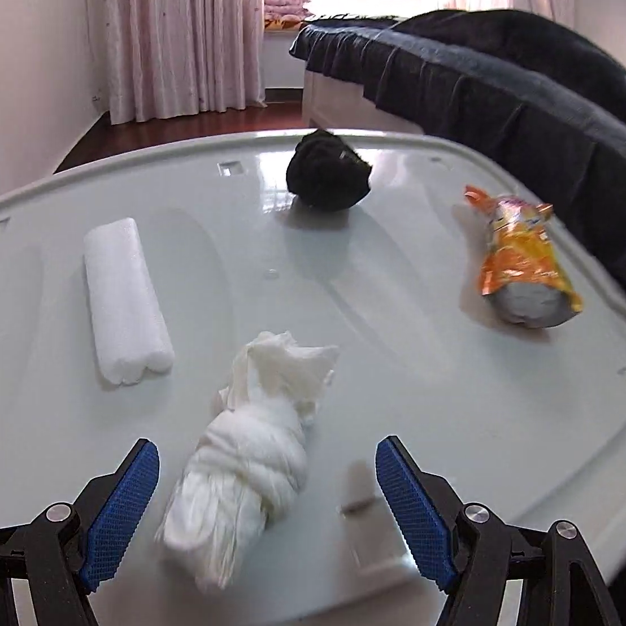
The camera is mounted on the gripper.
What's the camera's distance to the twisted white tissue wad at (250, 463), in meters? Close to 0.103m.
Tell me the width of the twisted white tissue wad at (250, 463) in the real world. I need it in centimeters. Around 3.8cm across.
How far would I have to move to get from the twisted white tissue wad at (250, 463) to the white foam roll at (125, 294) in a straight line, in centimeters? I get 10.9cm.
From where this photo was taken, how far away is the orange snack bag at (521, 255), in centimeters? Its depth is about 15.6cm.
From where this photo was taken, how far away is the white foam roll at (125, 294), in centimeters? Depth: 16.1cm.
